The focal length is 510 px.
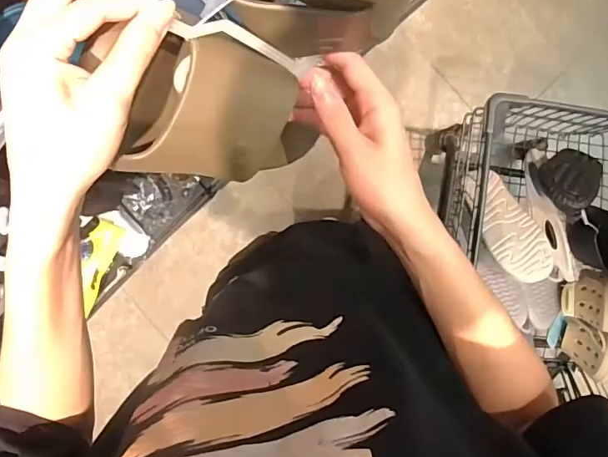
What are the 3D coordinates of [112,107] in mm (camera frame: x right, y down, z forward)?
(-90, -59, 229)

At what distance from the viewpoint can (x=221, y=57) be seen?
0.995ft

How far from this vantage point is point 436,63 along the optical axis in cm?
144.3

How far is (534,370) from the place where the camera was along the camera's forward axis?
39.1cm

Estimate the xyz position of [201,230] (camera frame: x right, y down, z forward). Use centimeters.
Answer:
(-31.6, 0.4, 157.3)

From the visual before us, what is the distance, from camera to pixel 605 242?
78.5 centimetres

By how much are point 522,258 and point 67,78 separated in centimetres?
83.2

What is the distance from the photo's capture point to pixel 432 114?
1.48 meters

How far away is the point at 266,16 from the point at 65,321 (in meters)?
0.23

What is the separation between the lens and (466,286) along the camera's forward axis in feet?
1.24

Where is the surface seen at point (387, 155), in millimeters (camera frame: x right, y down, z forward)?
(59, -52, 357)

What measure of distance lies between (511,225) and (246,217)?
0.87 meters

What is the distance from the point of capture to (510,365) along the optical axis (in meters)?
0.38

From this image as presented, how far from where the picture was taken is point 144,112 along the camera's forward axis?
328 millimetres

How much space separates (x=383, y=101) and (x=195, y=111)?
0.443 feet

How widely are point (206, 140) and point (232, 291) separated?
17.8 cm

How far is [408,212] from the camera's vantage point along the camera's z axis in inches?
14.27

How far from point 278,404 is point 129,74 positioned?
0.22 metres
